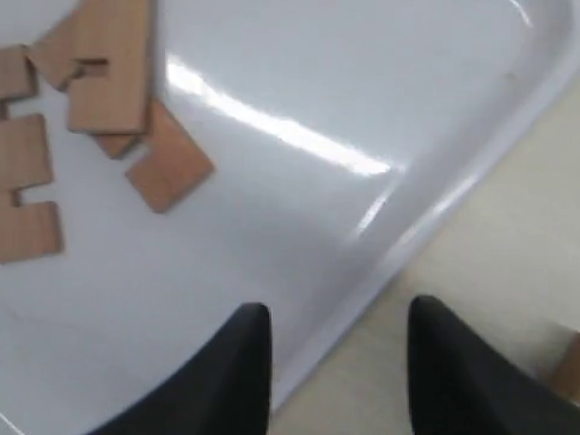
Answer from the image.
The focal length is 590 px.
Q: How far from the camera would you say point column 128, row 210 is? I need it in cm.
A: 21.1 cm.
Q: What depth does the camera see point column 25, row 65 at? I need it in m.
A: 0.210 m.
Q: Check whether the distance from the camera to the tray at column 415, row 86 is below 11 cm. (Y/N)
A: N.
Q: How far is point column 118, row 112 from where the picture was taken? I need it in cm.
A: 20.1 cm.
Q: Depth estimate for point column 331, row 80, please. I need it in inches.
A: 7.9 in.
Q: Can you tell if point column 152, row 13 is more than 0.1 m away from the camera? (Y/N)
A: Y.
